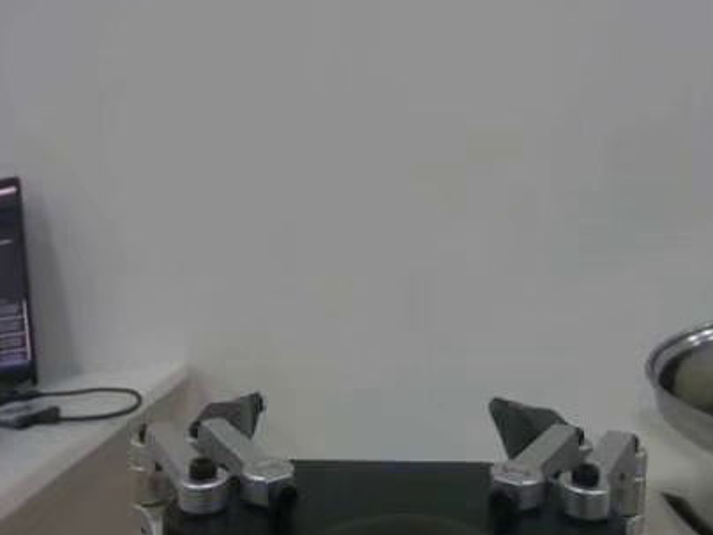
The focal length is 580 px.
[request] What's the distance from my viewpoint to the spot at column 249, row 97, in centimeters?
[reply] About 68.2 cm
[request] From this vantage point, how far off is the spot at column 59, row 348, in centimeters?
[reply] About 74.5 cm
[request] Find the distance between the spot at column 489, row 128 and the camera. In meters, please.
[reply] About 0.641 m
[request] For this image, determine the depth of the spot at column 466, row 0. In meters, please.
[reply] About 0.633 m
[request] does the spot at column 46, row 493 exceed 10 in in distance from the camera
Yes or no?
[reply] Yes
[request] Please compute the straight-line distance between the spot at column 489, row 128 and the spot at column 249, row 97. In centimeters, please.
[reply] About 28.0 cm
